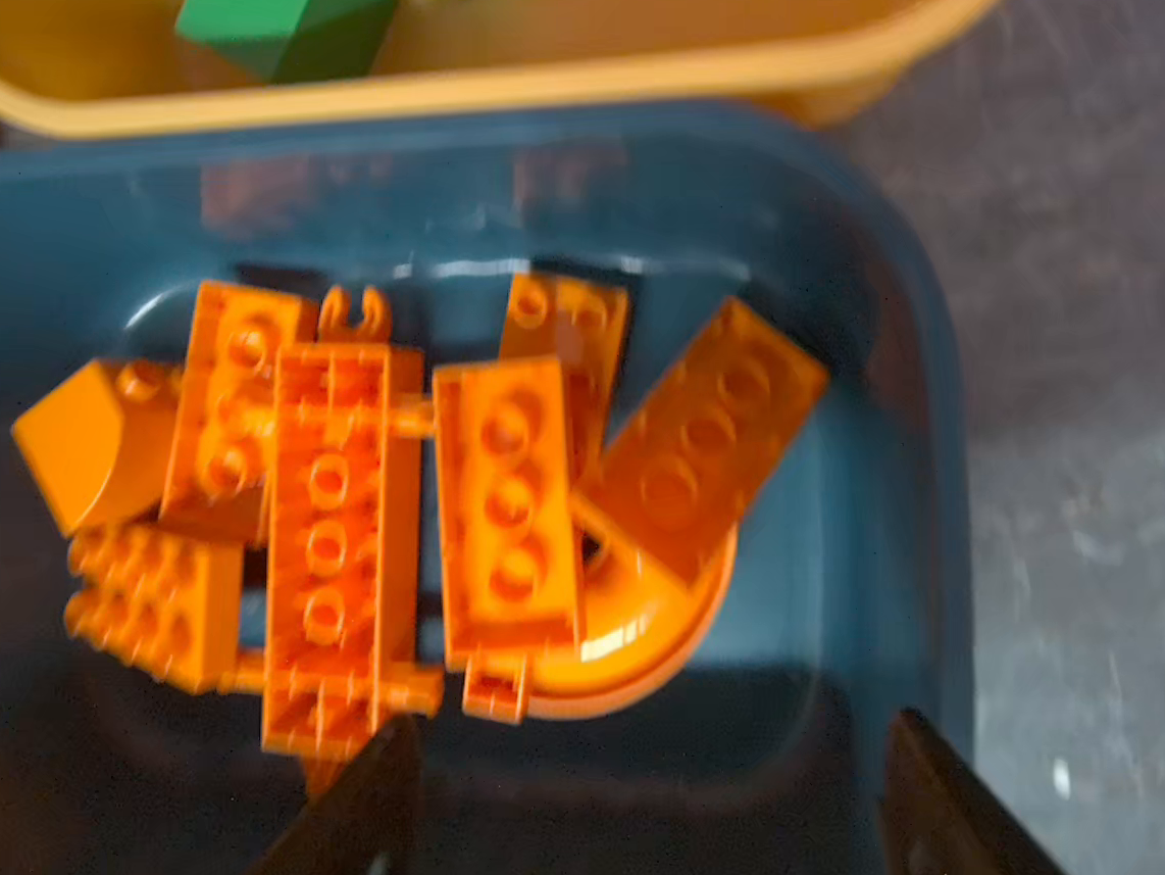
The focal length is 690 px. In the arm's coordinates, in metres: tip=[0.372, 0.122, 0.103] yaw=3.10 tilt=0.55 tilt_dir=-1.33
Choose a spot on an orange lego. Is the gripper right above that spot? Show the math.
Orange lego: pixel (664, 497)
Spot straight below the gripper: (696, 610)
Offset right in the picture ≈ -0.005 m
Offset up in the picture ≈ 0.029 m
Picture right, in the arm's axes = (cos(yaw), sin(yaw)) = (cos(3.10), sin(3.10)) = (-0.999, 0.042)
Picture up, in the arm's axes = (-sin(yaw), cos(yaw)) = (-0.042, -0.999)
Move = offset right × picture right + offset up × picture up = -0.005 × (-0.999, 0.042) + 0.029 × (-0.042, -0.999) = (0.004, -0.029) m
New position = tip + move = (0.372, 0.122) + (0.004, -0.029) = (0.376, 0.093) m
Distance to move = √(0.004² + (-0.029)²) = 0.029 m
Lined up (within 0.02 m)? 0.029 ≥ 0.02, so no
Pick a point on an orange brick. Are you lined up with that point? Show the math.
Orange brick: pixel (154, 608)
Spot straight below the gripper: (696, 610)
Offset right in the picture ≈ -0.142 m
Offset up in the picture ≈ -0.004 m
Picture right, in the arm's axes = (cos(yaw), sin(yaw)) = (cos(3.10), sin(3.10)) = (-0.999, 0.042)
Picture up, in the arm's axes = (-sin(yaw), cos(yaw)) = (-0.042, -0.999)
Move = offset right × picture right + offset up × picture up = -0.142 × (-0.999, 0.042) + (-0.004) × (-0.042, -0.999) = (0.142, -0.002) m
New position = tip + move = (0.372, 0.122) + (0.142, -0.002) = (0.514, 0.120) m
Distance to move = √(0.142² + (-0.002)²) = 0.142 m
Lined up (within 0.02 m)? 0.142 ≥ 0.02, so no
